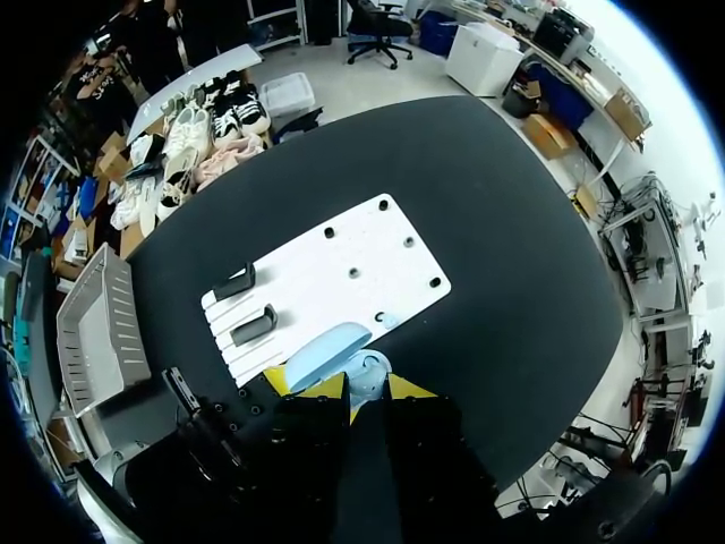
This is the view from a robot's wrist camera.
Question: Where along the depth axis is the surface at <255, 179>, counting from the camera?
Answer: 32.2 cm

Question: Which object lies further away from the lens, the surface at <292, 304> or the surface at <395, 150>?
Answer: the surface at <395, 150>

Question: What distance separates the surface at <292, 304> from the surface at <424, 224>?
Answer: 20.2 cm

Question: Estimate how far from the lens the surface at <424, 330> is.
Answer: 28.7 cm

Question: Depth to the surface at <520, 385>, please.
Answer: 27.8 cm

Question: Compute the depth of the surface at <424, 224> in camera coordinates.
Answer: 31.6 cm

Question: Checking: how far is the surface at <373, 197> from my camera right now?
Answer: 32.1 cm

Question: How distant is the surface at <255, 179> from the surface at <424, 330>?
Answer: 33.4 cm

